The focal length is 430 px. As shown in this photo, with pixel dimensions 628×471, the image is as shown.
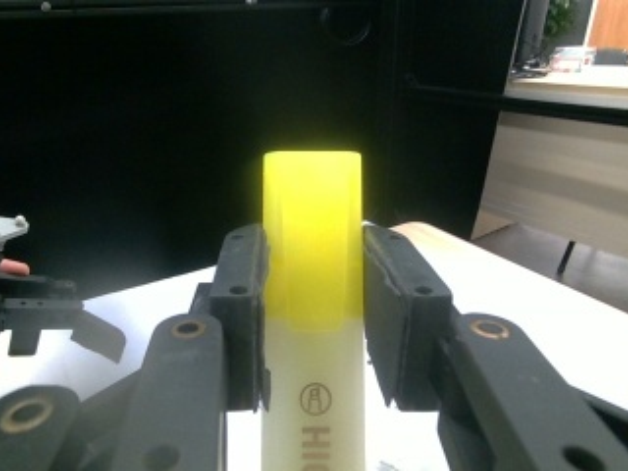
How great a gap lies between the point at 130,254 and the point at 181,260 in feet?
0.341

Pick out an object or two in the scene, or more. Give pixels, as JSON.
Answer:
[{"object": "highlighter", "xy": [311, 295]}]

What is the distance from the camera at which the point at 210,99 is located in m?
0.808

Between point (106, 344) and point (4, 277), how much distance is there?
0.082m

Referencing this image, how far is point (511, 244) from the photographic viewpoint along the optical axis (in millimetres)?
1988

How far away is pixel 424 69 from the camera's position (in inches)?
54.13

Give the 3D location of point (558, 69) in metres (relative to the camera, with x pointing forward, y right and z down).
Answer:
(1.609, 0.870, -0.595)

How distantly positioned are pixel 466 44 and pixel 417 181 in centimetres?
40.8

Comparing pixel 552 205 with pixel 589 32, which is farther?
pixel 589 32

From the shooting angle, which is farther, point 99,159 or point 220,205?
point 220,205

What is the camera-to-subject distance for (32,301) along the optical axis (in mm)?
271

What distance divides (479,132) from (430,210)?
0.268m

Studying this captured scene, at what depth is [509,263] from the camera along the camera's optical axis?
55.4cm

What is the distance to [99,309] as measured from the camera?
446 mm

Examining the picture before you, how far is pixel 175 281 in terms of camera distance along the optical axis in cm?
49.5

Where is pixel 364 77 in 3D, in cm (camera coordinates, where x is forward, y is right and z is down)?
(103.8, 11.8, -37.9)

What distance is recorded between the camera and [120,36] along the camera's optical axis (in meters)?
0.683

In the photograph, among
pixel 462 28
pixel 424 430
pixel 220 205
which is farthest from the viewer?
pixel 462 28
